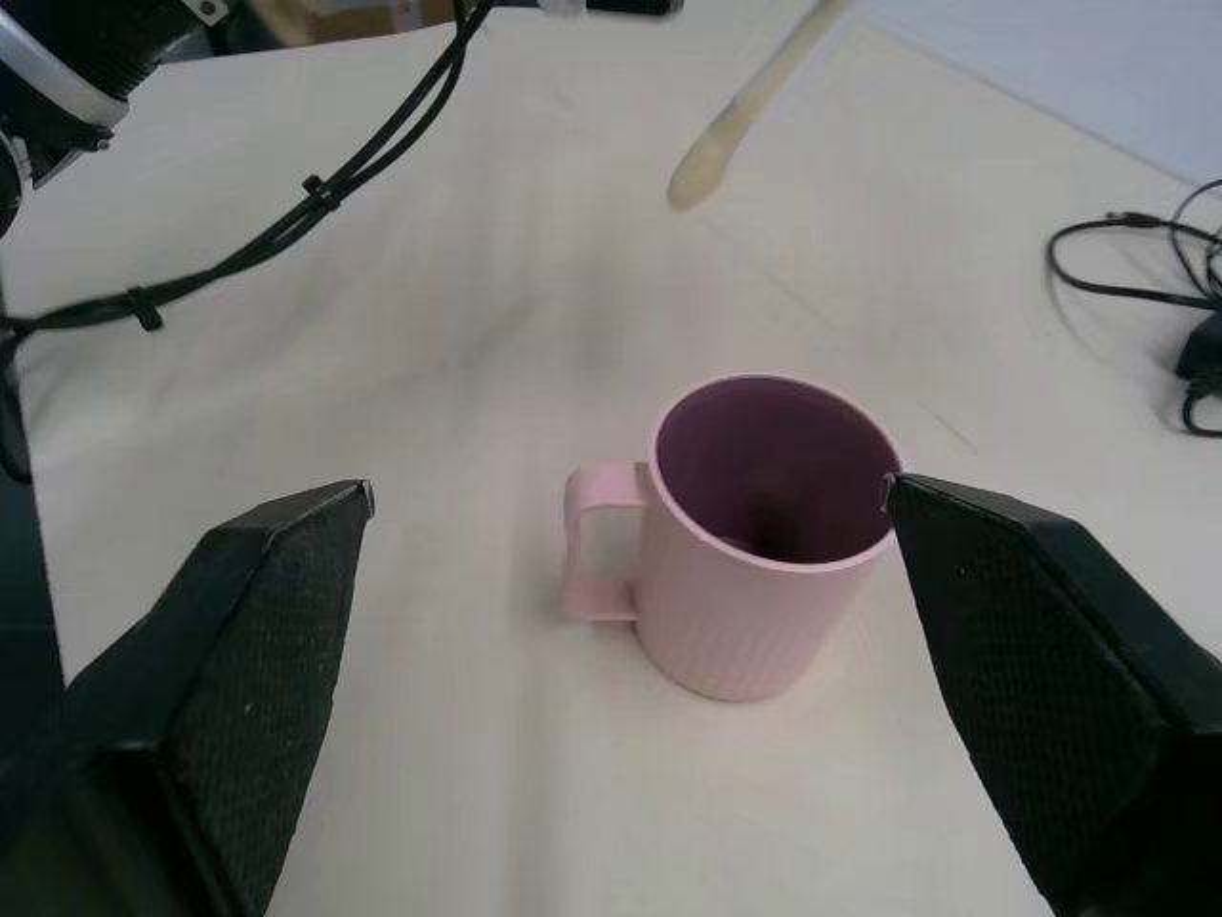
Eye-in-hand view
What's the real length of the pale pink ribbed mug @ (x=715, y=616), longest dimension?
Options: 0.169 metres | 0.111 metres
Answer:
0.111 metres
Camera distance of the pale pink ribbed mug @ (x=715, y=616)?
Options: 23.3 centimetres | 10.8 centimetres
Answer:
23.3 centimetres
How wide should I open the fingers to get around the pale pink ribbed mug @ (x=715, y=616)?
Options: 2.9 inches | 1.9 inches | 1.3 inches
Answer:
2.9 inches
